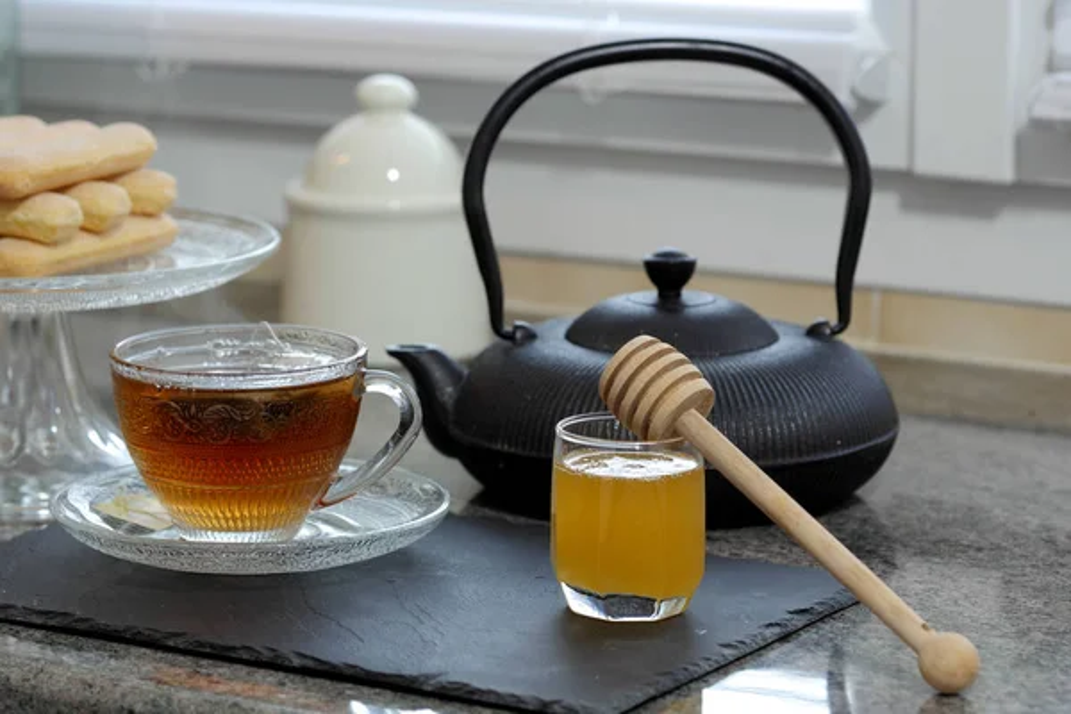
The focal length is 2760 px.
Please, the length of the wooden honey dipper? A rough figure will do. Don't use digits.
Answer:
Sixteen centimetres.
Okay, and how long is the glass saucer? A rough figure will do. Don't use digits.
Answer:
Fourteen centimetres.
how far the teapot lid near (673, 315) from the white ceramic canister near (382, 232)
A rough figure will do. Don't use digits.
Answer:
Twenty-eight centimetres.
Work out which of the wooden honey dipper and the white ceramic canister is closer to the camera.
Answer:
The wooden honey dipper.
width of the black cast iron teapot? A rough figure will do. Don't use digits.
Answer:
Nineteen centimetres.
